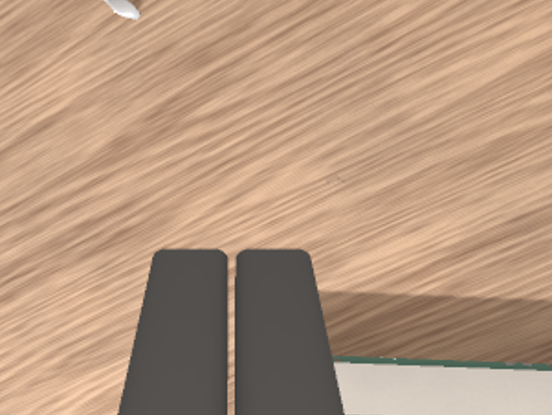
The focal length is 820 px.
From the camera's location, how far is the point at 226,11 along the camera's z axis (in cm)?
18.4

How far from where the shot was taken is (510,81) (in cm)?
19.8

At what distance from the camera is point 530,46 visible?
0.629ft

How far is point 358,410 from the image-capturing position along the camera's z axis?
0.810ft
